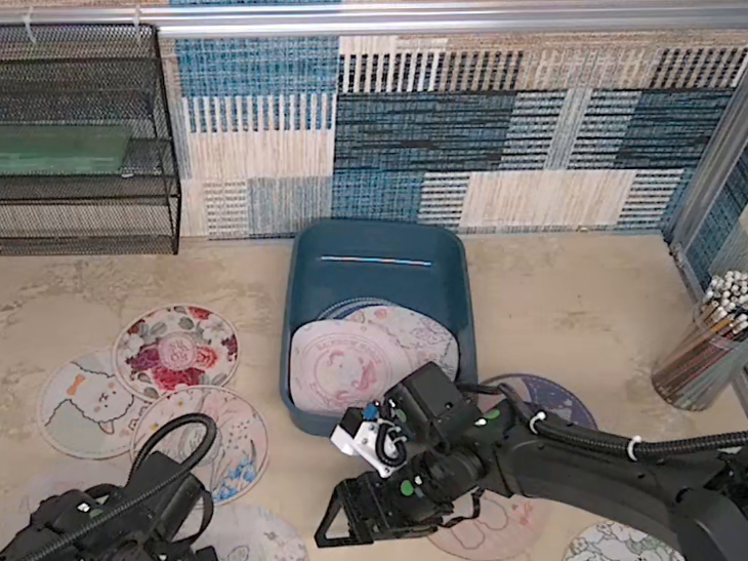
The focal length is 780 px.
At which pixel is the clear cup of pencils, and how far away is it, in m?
(736, 304), 0.903 m
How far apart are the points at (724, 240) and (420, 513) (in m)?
0.716
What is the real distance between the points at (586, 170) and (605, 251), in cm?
14.1
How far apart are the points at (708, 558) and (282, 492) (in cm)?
54.4
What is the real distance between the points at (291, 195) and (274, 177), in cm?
4.0
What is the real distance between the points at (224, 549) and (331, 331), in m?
0.354
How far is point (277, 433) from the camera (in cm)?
100.7
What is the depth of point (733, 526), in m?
0.477
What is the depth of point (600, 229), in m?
1.263
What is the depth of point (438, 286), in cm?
117.2
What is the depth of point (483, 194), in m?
1.221
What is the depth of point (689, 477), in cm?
52.3
